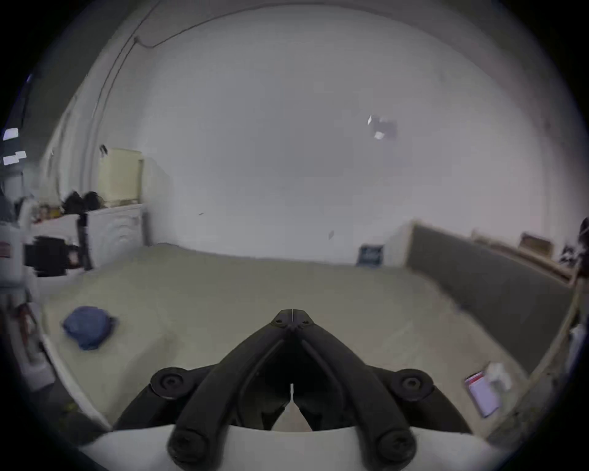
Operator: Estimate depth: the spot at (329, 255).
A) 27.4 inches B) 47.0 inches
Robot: B) 47.0 inches
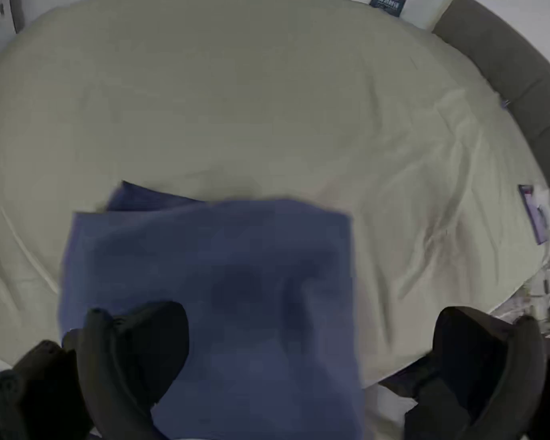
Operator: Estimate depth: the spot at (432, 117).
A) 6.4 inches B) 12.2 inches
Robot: B) 12.2 inches
